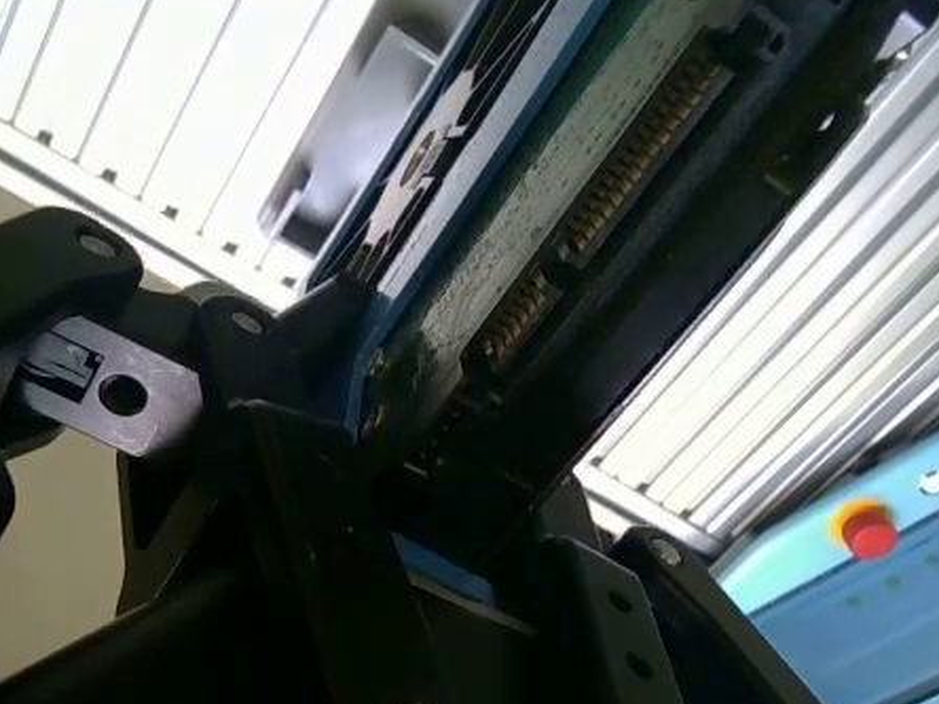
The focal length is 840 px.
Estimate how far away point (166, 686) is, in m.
0.07
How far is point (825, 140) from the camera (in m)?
0.09
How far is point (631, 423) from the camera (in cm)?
54.3
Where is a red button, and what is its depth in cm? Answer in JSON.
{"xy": [870, 533], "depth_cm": 50.9}
